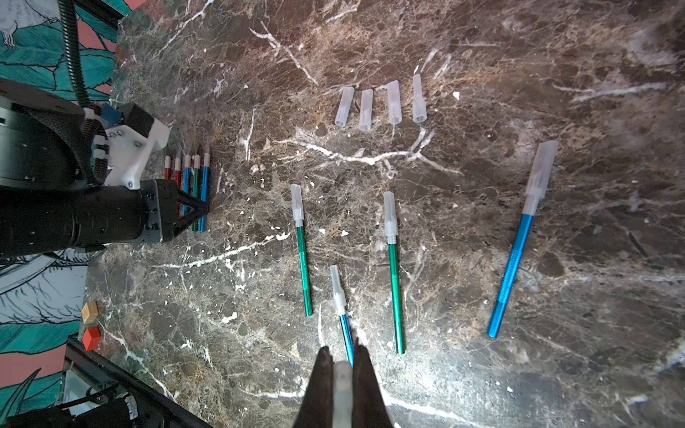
Next: the loose protective cap at pixel (342, 377) or the tabletop at pixel (555, 92), which is closer to the camera?
Answer: the loose protective cap
From the camera's point of view, is the spot at (553, 402) more than 12 centimeters away? Write 1 for yes and 0 for no.
Answer: 1
Now find how far the loose protective cap at pixel (342, 377) is from the spot at (252, 128). Give it in centimeters.
Answer: about 33.6 centimeters
